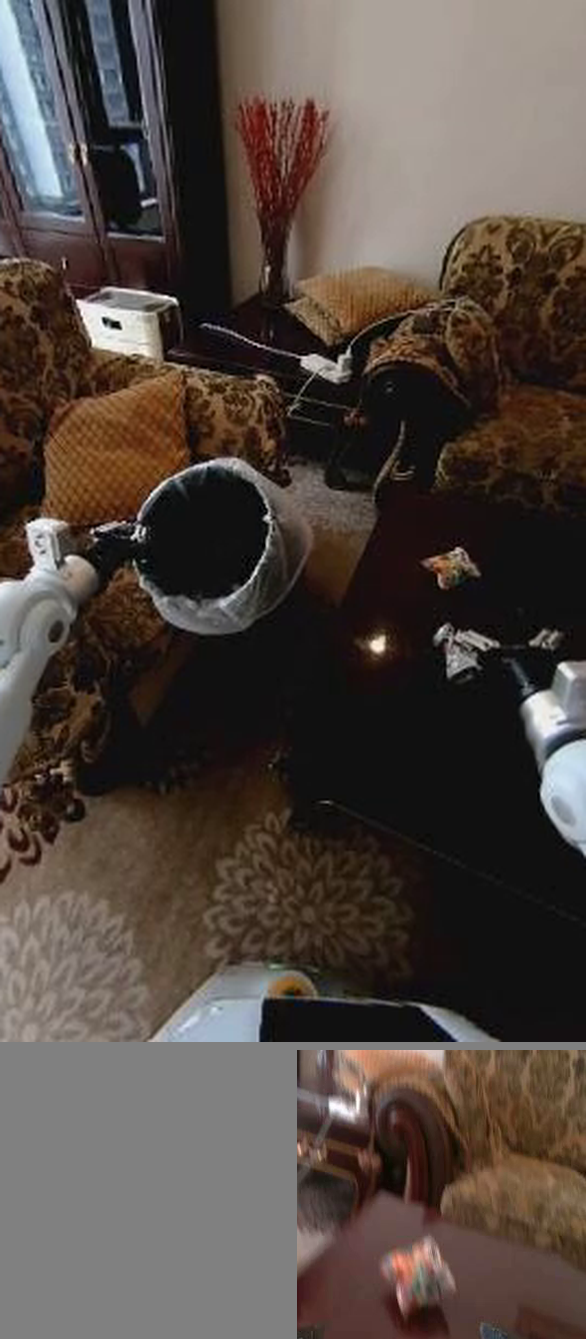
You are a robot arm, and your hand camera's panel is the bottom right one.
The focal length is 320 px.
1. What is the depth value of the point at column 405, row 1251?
0.613 meters
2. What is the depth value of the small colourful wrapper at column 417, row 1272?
0.481 meters
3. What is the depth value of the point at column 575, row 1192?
1.296 meters
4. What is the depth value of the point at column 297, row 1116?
1.408 meters
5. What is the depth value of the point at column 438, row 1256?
0.507 meters
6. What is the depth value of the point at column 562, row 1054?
1.612 meters
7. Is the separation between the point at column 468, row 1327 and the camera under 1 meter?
Yep
